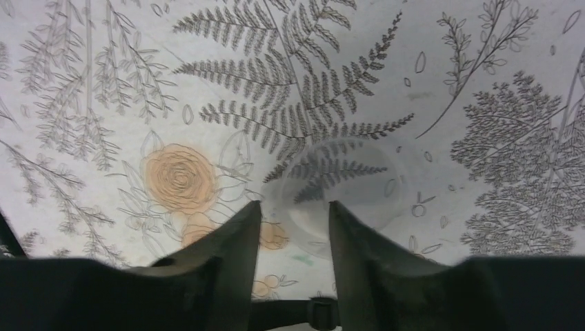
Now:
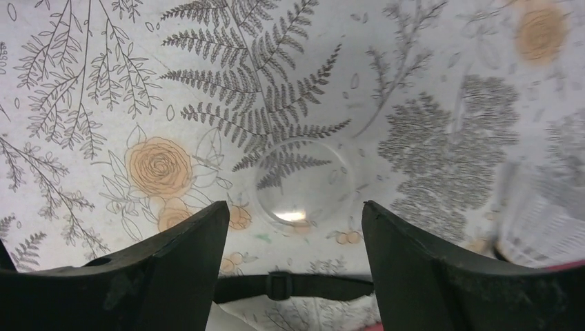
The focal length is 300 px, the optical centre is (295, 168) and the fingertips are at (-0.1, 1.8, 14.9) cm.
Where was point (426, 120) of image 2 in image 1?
[522, 110]
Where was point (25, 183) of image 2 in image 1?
[43, 198]
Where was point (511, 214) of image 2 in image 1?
out of view
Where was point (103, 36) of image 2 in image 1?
[105, 26]
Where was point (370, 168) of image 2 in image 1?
[439, 176]
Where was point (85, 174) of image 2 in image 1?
[101, 188]
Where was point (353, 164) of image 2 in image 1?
[416, 171]
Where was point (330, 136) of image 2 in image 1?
[386, 137]
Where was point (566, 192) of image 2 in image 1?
out of view
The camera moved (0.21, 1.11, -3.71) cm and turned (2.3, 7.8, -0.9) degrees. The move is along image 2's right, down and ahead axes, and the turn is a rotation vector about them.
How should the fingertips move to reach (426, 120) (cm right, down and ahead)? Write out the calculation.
In image 1: (522, 110)
Lens distortion: small
Without the rotation = (522, 110) rotated by (-2.3, -7.8, 0.9) degrees = (463, 130)
Disparity in x = 463 − 426 = 37 px
Pixels from centre = 463 − 295 = 168 px
Depth = (focal length × move right − pixels from centre × move ahead) ÷ disparity = (300 × 0.21 − 168 × (-3.71)) ÷ 37 = (63 − (-623.28)) ÷ 37 = 686.28 ÷ 37 = 18.5 cm
Right of the camera = (x − centre x) × depth ÷ focal length = (426 − 295) × 18.5 ÷ 300 = 8.1 cm
Down from the camera = (y − centre y) × depth ÷ focal length = (120 − 168) × 18.5 ÷ 300 = -3.0 cm
From the fingertips = (right, down, depth) − fingertips = (8.1, -3.0, 18.5) − (-0.1, 1.8, 14.9) = (8.2, -4.8, 3.6) cm
If I closed now, would that point be between the fingertips? no
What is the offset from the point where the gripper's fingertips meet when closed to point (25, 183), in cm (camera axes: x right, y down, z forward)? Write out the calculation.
In image 1: (43, 198)
Lens distortion: small
Without the rotation = (43, 198) rotated by (-2.3, -7.8, 0.9) degrees = (-38, 210)
Disparity in x = -38 − 25 = -63 px
Pixels from centre = -38 − 295 = -333 px
Depth = (focal length × move right − pixels from centre × move ahead) ÷ disparity = (300 × 0.21 − (-333) × (-3.71)) ÷ (-63) = (63 − 1235.43) ÷ (-63) = -1172.43 ÷ (-63) = 18.6 cm
Right of the camera ≈ -17.0 cm
Down from the camera ≈ 0.9 cm
From the fingertips = (right, down, depth) − fingertips = (-17.0, 0.9, 18.6) − (-0.1, 1.8, 14.9) = (-16.9, -0.9, 3.7) cm
If I closed now, would that point be between the fingertips? no
